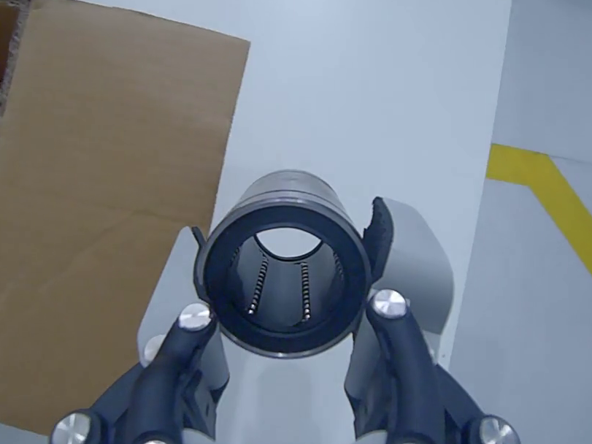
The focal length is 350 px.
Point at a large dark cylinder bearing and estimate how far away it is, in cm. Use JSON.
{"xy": [296, 303], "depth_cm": 11.9}
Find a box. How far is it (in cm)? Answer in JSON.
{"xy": [1, 300], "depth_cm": 17.7}
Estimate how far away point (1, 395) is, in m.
0.177
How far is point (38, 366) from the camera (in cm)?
17.7
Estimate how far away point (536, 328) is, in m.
0.899
